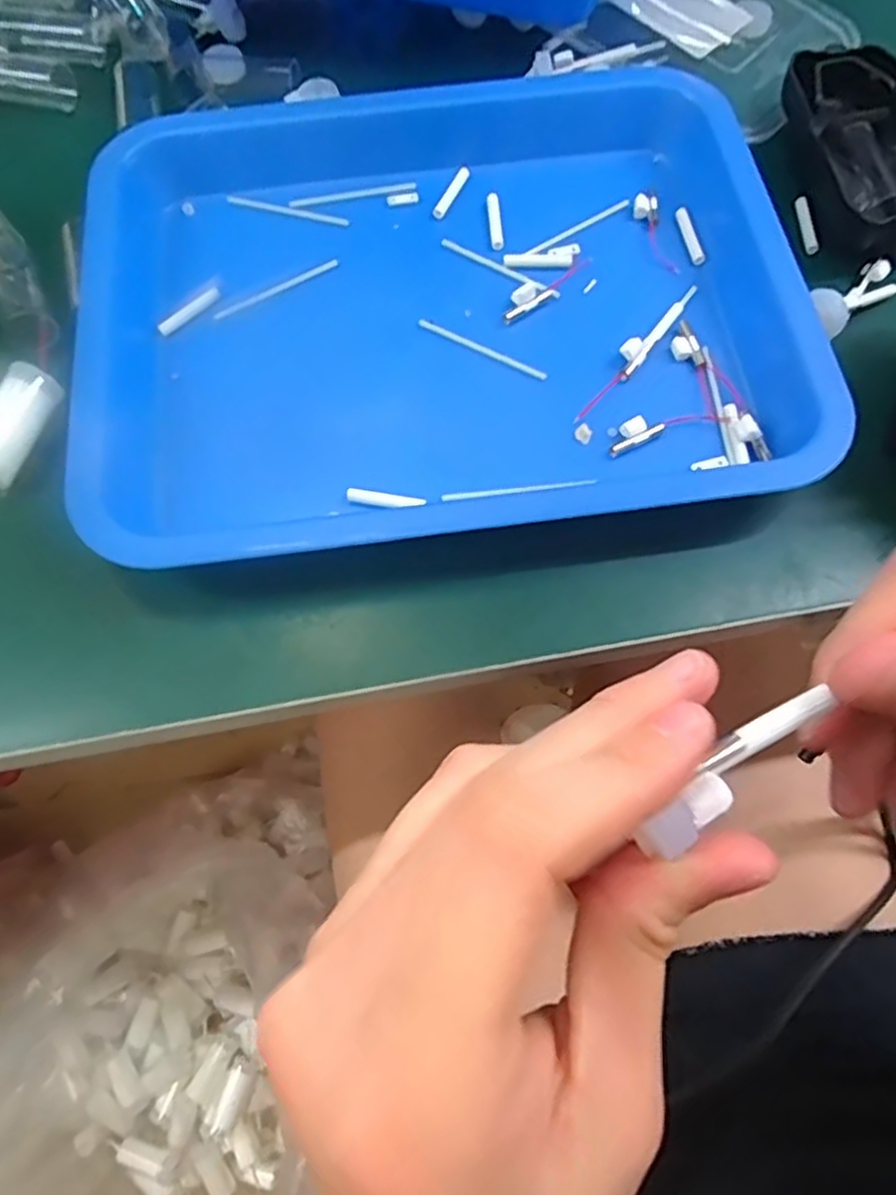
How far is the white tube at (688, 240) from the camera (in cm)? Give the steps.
Edges: (679, 208), (701, 265)
True size ≈ 2.8 cm
Apparent size = sqrt((701 - 679)^2 + (265 - 208)^2) = 61 px
Focal length ≈ 700 px
Depth = focal length * true size / apparent size = 700 * 2.8 / 61 = 32.1 cm
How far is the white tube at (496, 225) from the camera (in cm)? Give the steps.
Edges: (491, 192), (498, 251)
True size ≈ 2.7 cm
Apparent size = sqrt((498 - 491)^2 + (251 - 192)^2) = 59 px
Depth = focal length * true size / apparent size = 700 * 2.7 / 59 = 32.0 cm
